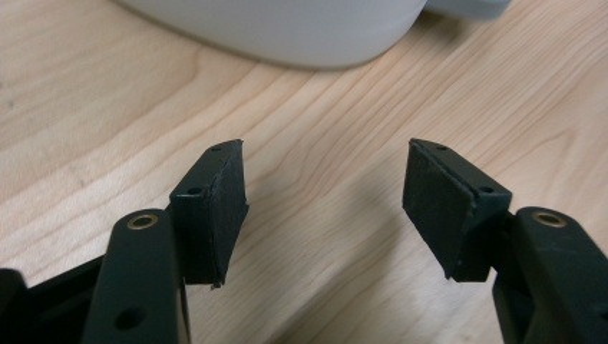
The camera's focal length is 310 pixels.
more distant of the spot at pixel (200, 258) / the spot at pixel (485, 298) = spot at pixel (485, 298)
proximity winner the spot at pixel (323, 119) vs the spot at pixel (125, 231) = spot at pixel (125, 231)
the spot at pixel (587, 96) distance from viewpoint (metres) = 0.146
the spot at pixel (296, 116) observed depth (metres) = 0.127
